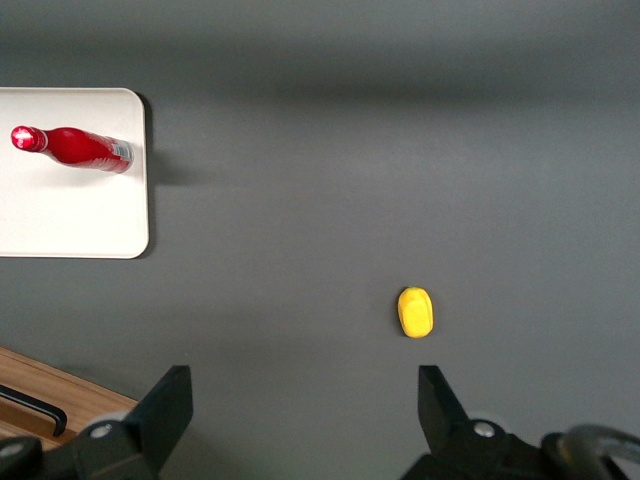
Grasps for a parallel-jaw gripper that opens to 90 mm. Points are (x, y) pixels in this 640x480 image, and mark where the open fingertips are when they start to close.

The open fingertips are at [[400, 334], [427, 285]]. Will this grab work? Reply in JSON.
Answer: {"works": true}

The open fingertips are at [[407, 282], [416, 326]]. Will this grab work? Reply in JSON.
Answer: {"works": false, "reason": "finger_hits_object"}

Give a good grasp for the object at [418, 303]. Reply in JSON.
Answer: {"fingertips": [[391, 311], [435, 307]]}

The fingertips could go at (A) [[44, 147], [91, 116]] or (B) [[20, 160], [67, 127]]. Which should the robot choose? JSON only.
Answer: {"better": "B", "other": "finger_hits_object"}

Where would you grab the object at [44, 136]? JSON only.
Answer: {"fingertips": [[24, 113], [55, 170]]}

